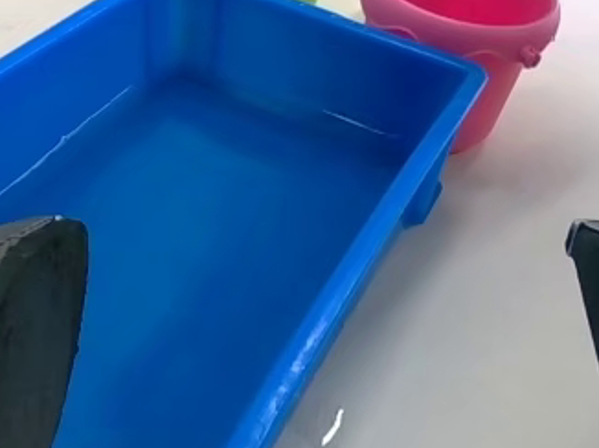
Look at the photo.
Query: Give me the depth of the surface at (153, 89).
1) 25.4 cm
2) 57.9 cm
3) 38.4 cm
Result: 3
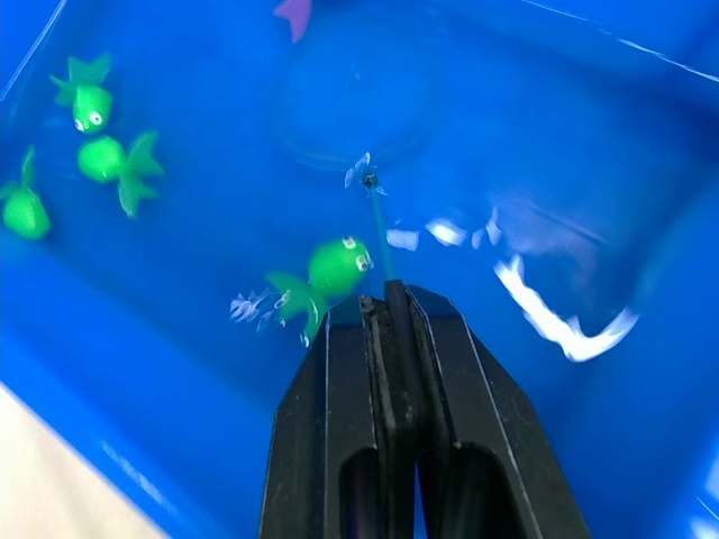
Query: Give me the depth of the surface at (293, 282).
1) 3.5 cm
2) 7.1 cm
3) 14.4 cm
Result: 3
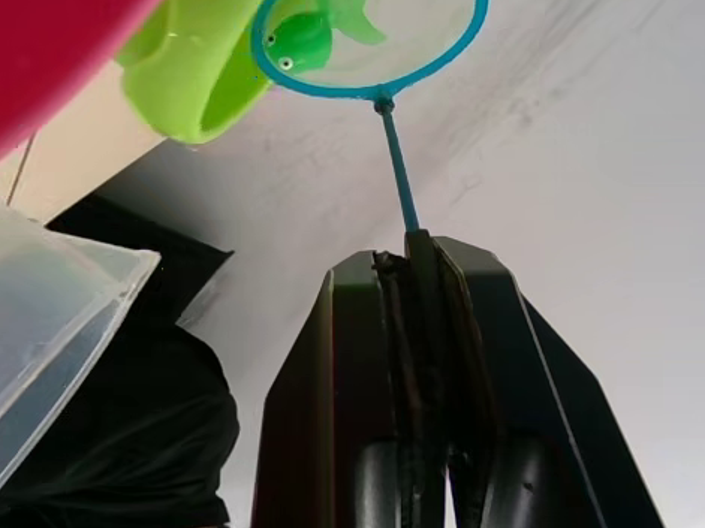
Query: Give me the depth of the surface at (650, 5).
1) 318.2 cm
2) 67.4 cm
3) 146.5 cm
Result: 2
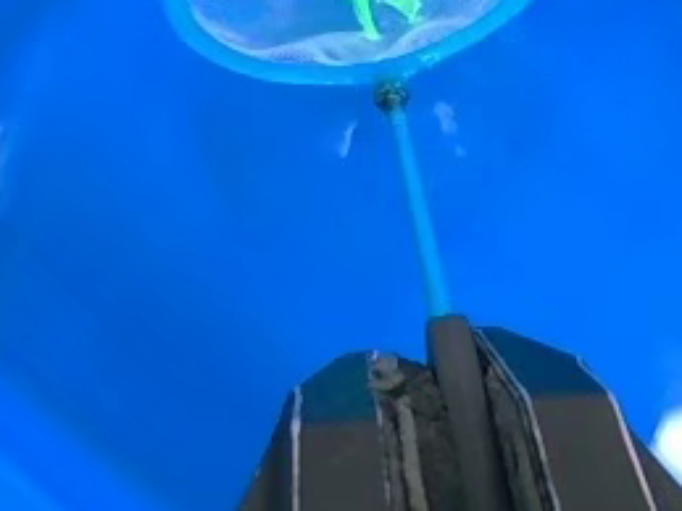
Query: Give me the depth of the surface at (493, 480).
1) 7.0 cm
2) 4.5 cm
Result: 1
